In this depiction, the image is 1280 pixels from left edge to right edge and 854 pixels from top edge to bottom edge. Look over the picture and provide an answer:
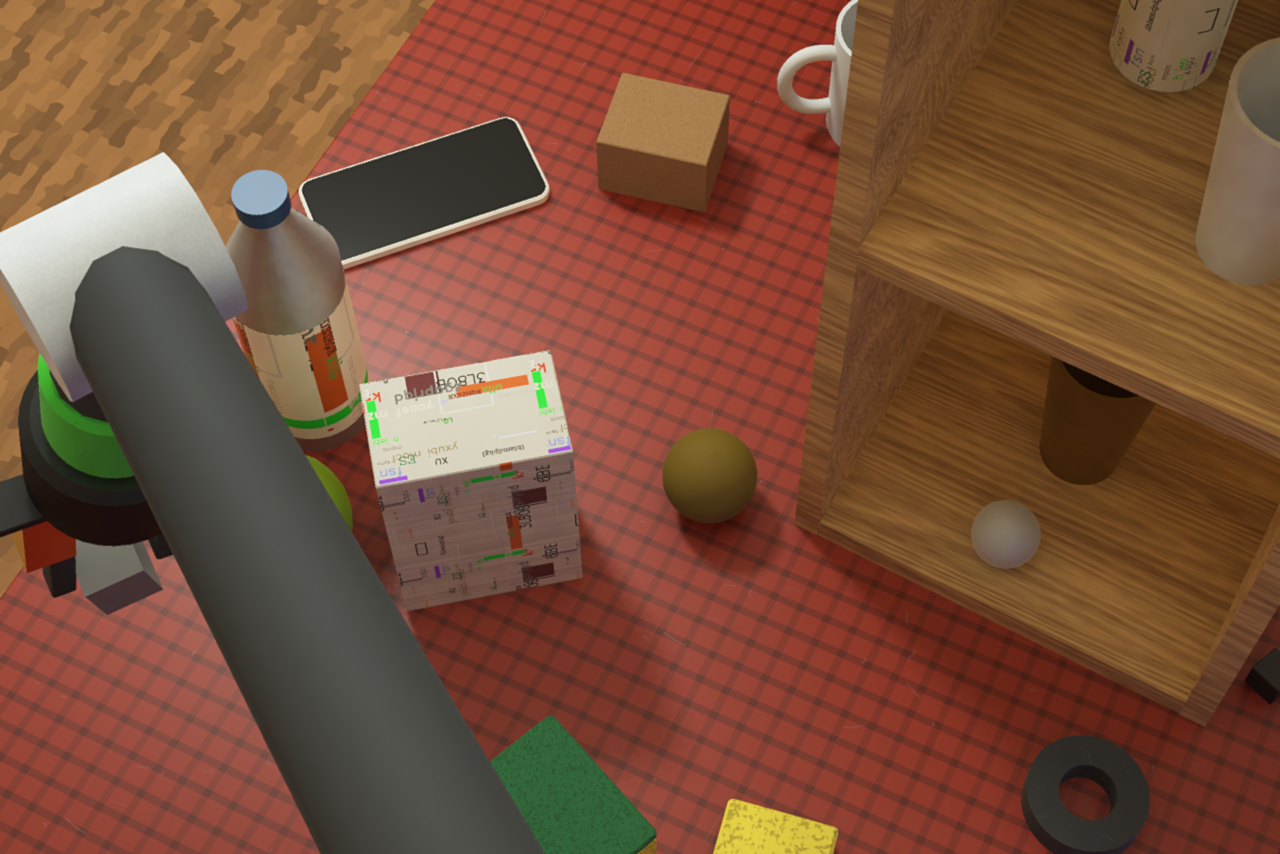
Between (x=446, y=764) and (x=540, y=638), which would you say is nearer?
(x=446, y=764)

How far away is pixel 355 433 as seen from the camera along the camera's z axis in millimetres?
1240

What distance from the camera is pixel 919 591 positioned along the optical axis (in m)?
1.18

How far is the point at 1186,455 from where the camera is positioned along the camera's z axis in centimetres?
121.2

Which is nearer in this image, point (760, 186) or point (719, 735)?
point (719, 735)

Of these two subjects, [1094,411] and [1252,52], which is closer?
[1252,52]

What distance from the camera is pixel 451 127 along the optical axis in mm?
1368

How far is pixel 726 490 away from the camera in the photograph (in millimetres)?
1168

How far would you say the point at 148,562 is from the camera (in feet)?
3.03

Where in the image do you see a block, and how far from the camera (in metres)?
[115,574], 0.892 metres

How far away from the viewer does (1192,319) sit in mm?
931

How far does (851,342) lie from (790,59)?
330mm

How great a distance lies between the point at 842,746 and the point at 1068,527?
0.631ft

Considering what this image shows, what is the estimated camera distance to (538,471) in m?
1.07

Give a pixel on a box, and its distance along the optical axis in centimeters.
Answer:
(663, 142), 129.5 centimeters

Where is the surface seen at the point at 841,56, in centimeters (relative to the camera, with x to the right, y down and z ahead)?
(13.0, -23.9, 128.9)

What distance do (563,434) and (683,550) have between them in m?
0.16

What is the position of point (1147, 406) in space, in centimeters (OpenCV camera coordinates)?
(28.3, -1.1, 111.6)

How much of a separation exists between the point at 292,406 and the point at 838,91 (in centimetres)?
41.6
